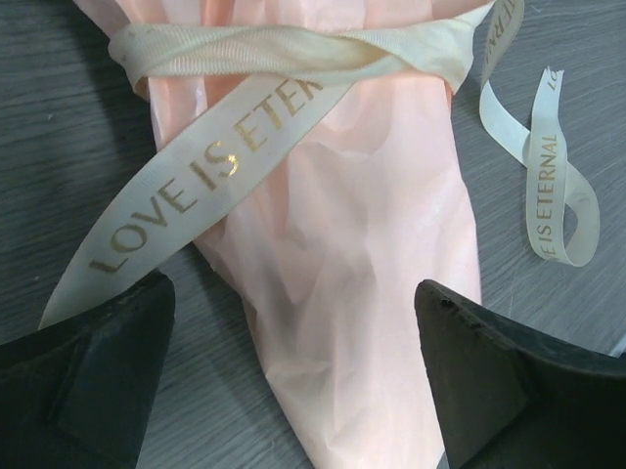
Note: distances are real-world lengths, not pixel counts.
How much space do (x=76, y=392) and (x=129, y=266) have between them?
4.3cm

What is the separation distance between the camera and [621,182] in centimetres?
39.9

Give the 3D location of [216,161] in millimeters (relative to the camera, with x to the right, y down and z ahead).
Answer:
(-27, -20, 117)

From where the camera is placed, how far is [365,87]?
142 mm

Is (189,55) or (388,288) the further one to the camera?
(388,288)

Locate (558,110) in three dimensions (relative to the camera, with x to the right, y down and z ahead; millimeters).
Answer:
(187, -94, 326)

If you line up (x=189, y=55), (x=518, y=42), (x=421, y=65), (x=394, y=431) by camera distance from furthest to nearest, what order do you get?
(x=518, y=42) → (x=394, y=431) → (x=421, y=65) → (x=189, y=55)

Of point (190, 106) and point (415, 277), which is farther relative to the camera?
point (415, 277)

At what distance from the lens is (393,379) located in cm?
16.5

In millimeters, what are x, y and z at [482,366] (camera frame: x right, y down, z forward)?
(38, 30, 96)

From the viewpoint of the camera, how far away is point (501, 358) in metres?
0.087

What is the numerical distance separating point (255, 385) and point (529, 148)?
245 mm

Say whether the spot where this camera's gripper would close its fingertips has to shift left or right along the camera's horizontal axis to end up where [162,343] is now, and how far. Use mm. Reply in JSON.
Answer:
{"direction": "left", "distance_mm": 42}

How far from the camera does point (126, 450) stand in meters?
0.108

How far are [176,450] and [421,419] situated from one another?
9.9 cm

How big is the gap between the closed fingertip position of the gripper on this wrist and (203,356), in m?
0.044

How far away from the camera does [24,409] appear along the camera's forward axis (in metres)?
0.068

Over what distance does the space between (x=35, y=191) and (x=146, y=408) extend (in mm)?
74

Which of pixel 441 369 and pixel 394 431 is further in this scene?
pixel 394 431

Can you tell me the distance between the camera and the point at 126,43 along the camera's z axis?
4.10 inches

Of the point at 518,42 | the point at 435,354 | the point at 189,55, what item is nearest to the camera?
the point at 189,55

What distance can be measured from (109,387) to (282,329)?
0.060 m

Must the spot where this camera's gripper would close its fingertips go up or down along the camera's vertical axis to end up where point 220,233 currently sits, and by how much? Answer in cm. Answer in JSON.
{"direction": "up", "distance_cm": 1.9}

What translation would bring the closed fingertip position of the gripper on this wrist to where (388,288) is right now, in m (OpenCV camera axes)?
(0.035, 0.001, 0.007)

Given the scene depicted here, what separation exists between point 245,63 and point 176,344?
0.099 m

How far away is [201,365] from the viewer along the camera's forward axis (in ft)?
0.514

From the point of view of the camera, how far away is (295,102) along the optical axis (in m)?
0.122
